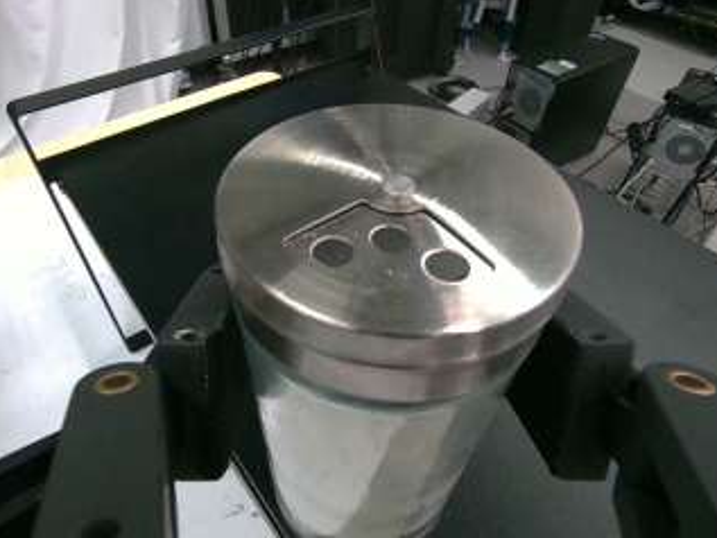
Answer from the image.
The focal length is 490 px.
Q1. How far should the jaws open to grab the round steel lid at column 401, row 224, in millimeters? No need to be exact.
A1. 37 mm.

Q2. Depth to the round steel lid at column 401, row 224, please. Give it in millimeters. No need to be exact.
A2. 53 mm.

